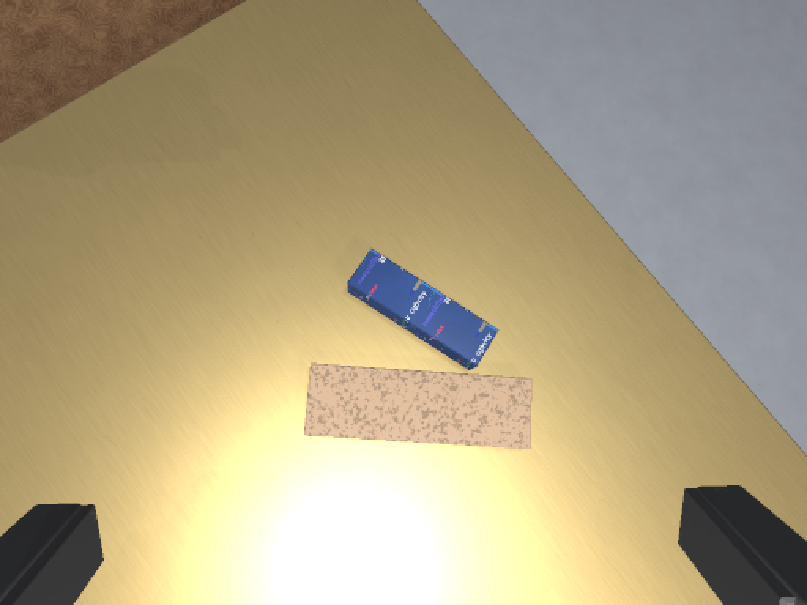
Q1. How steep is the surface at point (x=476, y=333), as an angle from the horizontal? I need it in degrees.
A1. roughly 0°

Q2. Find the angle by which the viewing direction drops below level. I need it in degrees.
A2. roughly 77°

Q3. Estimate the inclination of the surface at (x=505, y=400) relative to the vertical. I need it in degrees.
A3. roughly 90°

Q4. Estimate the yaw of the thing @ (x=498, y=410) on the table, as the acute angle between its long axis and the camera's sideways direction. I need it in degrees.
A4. roughly 3°

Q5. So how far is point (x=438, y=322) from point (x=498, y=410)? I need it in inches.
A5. roughly 2.8 inches

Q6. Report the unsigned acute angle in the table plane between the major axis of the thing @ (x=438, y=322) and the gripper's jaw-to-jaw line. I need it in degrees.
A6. roughly 34°

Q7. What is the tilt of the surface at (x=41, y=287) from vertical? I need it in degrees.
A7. roughly 90°

